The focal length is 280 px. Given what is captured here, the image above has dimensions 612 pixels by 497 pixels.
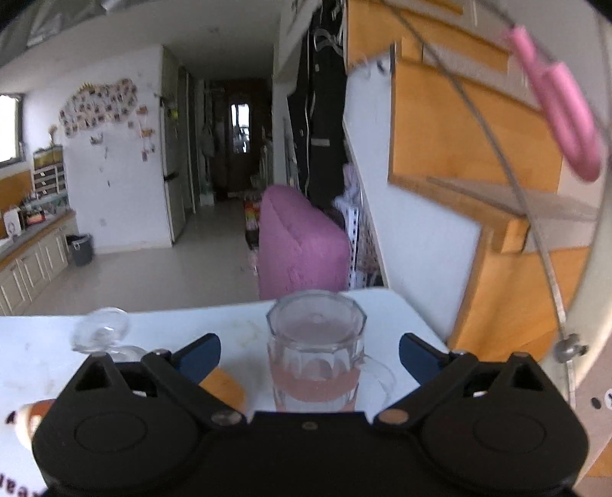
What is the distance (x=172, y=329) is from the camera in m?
0.350

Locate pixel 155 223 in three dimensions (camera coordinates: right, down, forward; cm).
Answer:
(-144.1, -37.7, 229.1)

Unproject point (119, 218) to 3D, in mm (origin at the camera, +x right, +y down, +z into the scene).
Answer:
(-1798, -429, 2167)

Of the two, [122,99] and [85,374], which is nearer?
[85,374]

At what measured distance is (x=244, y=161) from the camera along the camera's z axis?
380.8 centimetres

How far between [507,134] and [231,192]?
3855 millimetres

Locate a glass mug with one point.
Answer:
[316, 358]

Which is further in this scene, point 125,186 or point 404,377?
point 125,186

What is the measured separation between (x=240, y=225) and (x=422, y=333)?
271.0 centimetres

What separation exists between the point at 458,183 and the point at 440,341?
0.226 metres

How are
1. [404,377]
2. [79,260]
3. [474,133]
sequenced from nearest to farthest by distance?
[404,377] < [474,133] < [79,260]

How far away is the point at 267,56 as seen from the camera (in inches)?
93.62

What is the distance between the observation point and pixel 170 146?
7.420 feet

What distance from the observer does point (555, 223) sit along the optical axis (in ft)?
0.768

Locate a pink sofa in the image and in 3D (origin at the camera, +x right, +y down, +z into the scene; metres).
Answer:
[298,249], at (-0.031, -0.035, 0.622)

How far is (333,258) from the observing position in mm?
613

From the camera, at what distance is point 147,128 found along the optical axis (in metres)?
1.914

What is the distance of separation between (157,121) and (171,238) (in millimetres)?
1082

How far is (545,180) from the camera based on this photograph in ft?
1.671
